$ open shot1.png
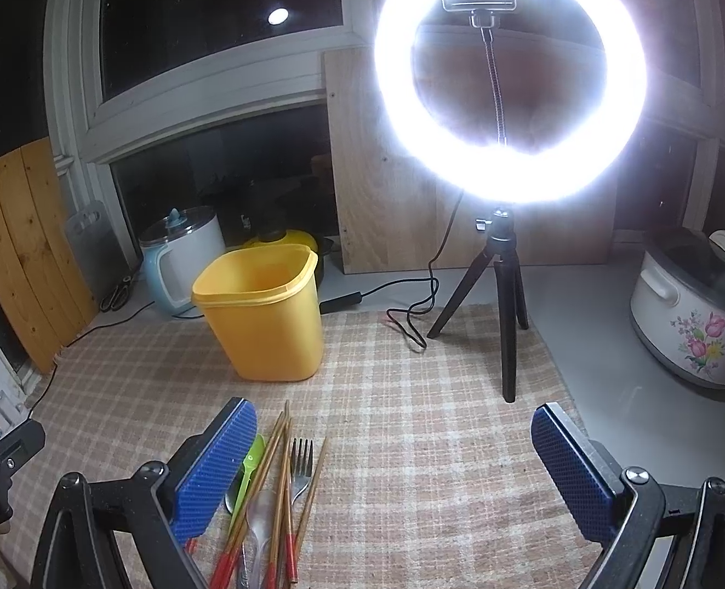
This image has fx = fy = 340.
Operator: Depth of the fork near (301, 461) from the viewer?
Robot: 31.5 cm
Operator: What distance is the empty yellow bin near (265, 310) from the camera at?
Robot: 34.1 cm
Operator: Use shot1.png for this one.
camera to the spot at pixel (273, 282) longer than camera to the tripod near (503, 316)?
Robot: yes
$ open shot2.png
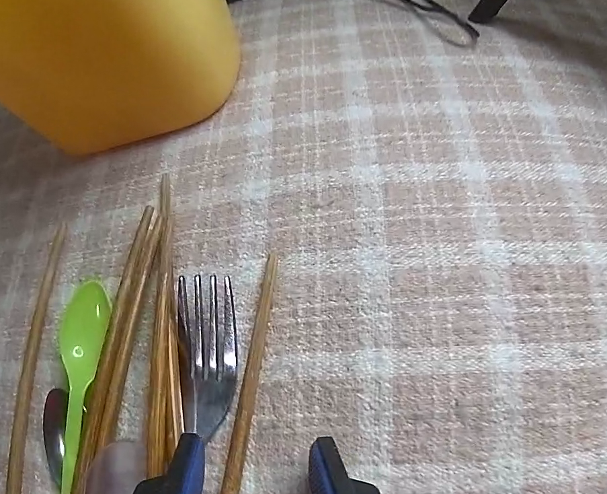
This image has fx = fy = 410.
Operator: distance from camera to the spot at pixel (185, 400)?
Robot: 13.8 cm
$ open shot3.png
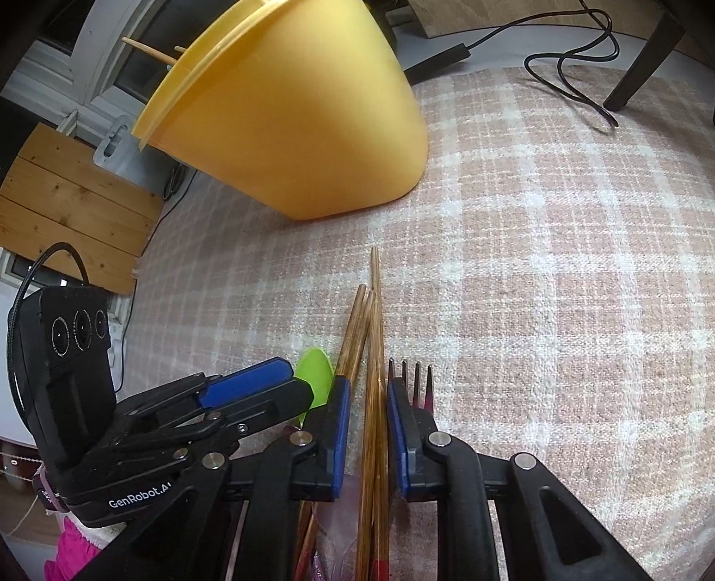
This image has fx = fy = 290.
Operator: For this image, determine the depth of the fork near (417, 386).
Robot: 12.8 cm
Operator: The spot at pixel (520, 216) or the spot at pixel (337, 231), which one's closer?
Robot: the spot at pixel (520, 216)
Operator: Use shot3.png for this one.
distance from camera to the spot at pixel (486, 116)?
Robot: 15.9 cm
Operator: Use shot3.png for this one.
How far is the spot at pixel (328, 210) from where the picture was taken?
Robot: 18.9 cm
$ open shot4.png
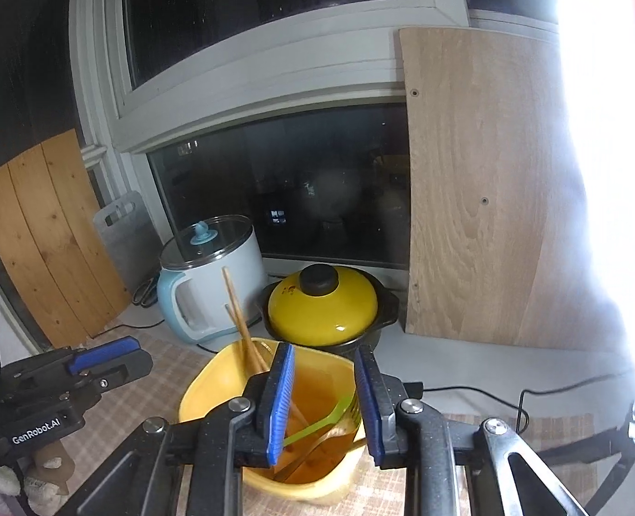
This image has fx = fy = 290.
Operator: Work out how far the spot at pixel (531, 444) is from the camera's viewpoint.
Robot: 20.4 cm
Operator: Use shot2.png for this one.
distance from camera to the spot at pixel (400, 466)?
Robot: 11.9 cm
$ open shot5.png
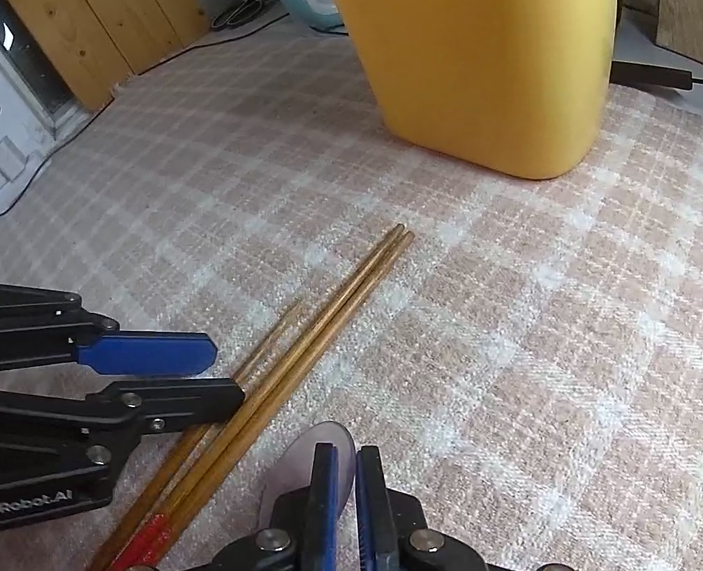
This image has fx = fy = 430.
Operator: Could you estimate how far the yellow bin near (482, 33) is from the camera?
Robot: 14.3 cm
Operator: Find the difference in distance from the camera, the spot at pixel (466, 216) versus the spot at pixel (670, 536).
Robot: 10.2 cm
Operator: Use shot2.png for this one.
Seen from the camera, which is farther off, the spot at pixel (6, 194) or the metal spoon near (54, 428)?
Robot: the spot at pixel (6, 194)
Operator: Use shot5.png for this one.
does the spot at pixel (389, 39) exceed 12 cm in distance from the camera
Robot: yes
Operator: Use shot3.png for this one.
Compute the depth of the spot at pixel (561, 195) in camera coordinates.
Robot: 11.9 cm
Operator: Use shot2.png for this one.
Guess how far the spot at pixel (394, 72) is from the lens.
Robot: 20.3 cm
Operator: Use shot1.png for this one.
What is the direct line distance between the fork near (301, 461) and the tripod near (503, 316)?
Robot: 26.3 cm
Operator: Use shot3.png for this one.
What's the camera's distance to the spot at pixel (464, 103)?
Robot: 17.3 cm
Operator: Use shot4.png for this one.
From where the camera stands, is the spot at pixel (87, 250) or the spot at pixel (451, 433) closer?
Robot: the spot at pixel (451, 433)
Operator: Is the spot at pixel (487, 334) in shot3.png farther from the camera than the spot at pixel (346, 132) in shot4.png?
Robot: no
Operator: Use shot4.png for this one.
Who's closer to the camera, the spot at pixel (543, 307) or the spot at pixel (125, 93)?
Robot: the spot at pixel (543, 307)
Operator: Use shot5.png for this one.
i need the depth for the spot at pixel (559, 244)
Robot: 17.2 cm
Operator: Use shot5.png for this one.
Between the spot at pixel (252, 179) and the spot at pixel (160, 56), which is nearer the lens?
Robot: the spot at pixel (252, 179)
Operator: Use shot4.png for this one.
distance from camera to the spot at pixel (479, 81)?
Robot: 22.9 cm
